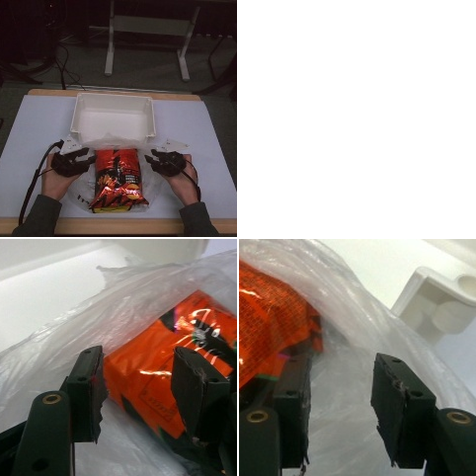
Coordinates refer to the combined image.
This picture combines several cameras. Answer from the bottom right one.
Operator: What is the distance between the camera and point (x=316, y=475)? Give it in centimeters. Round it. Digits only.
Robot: 14
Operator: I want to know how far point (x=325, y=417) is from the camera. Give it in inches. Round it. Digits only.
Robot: 6
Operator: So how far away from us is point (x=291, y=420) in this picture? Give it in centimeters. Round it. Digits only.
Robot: 7
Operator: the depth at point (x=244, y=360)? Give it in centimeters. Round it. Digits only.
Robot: 12
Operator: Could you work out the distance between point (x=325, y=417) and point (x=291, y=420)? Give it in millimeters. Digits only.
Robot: 84
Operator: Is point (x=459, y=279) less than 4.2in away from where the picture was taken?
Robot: no
